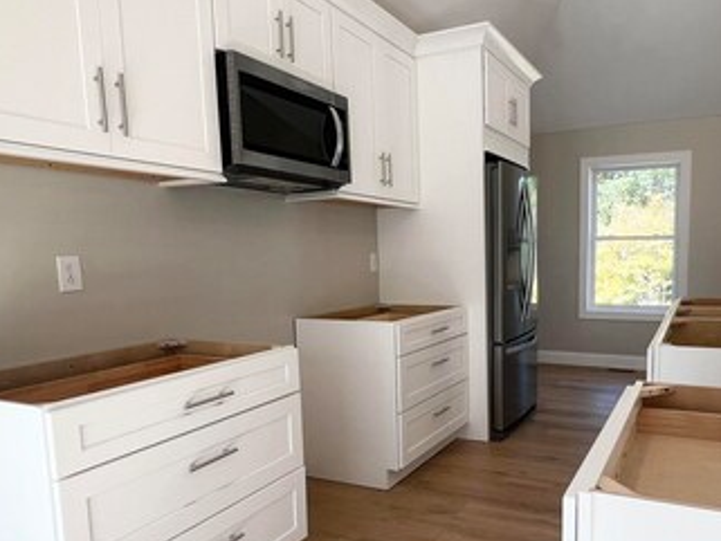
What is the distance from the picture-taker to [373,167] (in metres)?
2.90

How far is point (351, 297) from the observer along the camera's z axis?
129 inches

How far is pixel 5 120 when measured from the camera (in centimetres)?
150

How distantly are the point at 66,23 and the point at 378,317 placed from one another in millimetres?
1915

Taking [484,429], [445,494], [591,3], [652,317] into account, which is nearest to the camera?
[445,494]

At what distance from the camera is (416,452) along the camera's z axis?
2767 mm

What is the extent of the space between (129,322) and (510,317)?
6.69 ft

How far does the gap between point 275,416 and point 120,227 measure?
0.84 metres

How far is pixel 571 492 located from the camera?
0.67 meters

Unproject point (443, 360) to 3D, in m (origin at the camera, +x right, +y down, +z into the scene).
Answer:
(0.47, 0.49, 3.03)

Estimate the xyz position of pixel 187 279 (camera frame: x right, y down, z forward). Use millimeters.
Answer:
(-632, 49, 2358)

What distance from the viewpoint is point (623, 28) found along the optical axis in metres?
4.19

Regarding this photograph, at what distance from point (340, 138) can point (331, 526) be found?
160cm

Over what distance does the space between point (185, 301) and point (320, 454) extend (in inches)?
41.5

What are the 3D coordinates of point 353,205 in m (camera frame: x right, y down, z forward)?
(0.00, -0.35, 3.30)

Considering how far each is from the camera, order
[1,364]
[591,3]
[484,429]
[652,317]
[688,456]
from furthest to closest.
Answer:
[652,317] > [591,3] > [484,429] > [1,364] > [688,456]

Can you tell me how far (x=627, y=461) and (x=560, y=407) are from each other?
10.7ft

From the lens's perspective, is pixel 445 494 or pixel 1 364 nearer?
pixel 1 364

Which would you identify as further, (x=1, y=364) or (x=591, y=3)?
(x=591, y=3)

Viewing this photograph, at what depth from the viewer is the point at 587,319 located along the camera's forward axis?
530 cm

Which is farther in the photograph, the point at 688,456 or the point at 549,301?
the point at 549,301

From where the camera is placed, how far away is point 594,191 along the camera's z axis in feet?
17.4

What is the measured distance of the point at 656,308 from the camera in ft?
16.3
